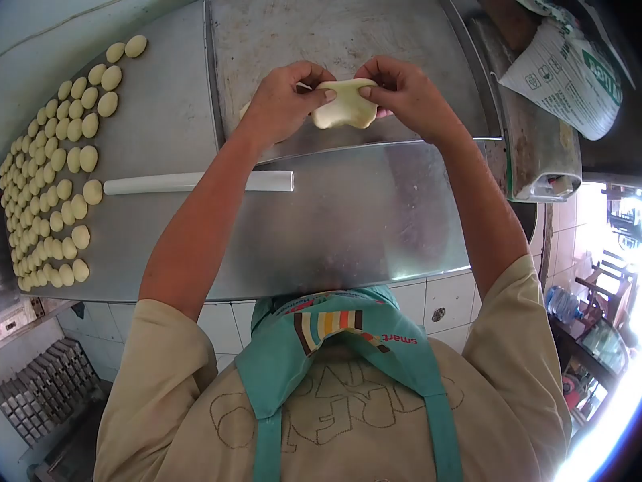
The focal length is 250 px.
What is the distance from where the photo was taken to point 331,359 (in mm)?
279

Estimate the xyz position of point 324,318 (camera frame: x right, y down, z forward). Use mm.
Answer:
(6, 103, 320)

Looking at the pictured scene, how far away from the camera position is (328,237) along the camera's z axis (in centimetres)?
42.1

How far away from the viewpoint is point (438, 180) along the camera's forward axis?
0.396 metres

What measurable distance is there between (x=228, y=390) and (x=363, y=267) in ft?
0.988

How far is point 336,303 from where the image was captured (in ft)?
1.054

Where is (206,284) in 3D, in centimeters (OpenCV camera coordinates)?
(-13.4, 5.2, 26.6)

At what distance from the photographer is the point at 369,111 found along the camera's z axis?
298mm

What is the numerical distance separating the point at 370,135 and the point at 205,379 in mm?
467

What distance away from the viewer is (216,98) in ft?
1.153

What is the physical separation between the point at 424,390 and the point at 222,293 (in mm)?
389

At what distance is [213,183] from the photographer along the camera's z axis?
230mm

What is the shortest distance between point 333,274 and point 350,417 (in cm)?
27.7

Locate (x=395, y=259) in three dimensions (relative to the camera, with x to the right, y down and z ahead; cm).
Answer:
(13.5, 3.3, 43.1)

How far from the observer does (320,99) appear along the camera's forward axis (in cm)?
26.2

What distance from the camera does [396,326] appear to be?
0.291 m

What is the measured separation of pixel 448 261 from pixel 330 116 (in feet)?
1.123
